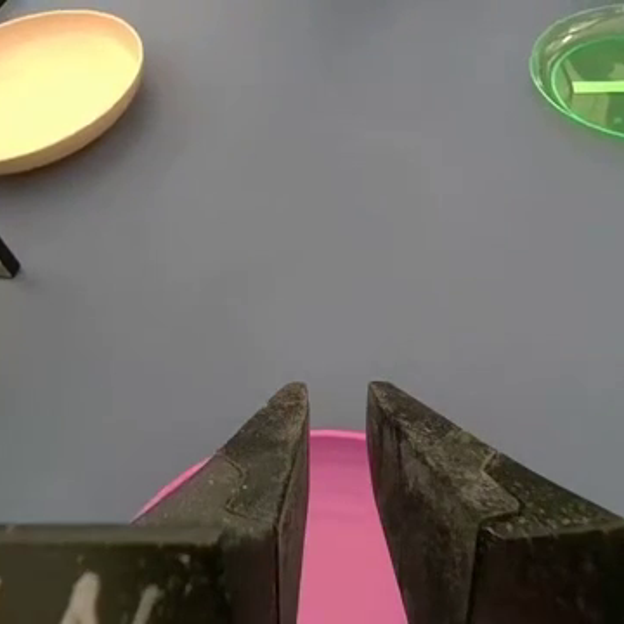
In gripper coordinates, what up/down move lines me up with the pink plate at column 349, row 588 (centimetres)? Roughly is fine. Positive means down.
13

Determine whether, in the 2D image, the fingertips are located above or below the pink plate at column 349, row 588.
above

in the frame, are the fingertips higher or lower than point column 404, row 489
higher

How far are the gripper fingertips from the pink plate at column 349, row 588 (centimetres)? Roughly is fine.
16

